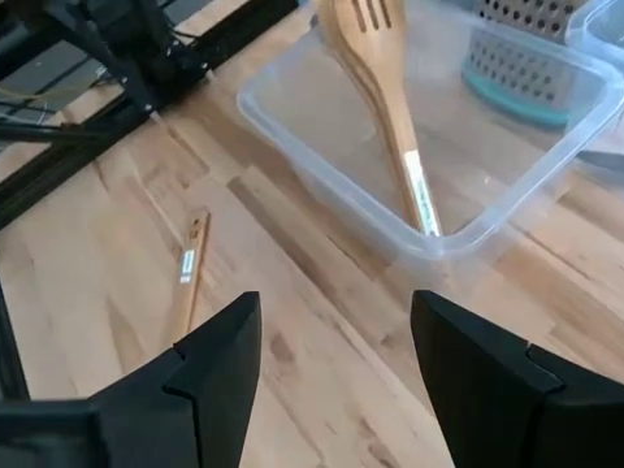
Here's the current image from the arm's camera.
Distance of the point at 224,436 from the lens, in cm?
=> Somewhere near 7.2 centimeters.
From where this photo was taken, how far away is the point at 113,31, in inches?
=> 21.9 inches, roughly.
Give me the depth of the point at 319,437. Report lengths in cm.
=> 35.4 centimeters.
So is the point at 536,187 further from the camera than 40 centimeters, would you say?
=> Nope.
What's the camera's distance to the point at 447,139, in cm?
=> Its depth is about 47.6 centimeters.
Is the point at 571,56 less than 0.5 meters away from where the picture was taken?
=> Yep.
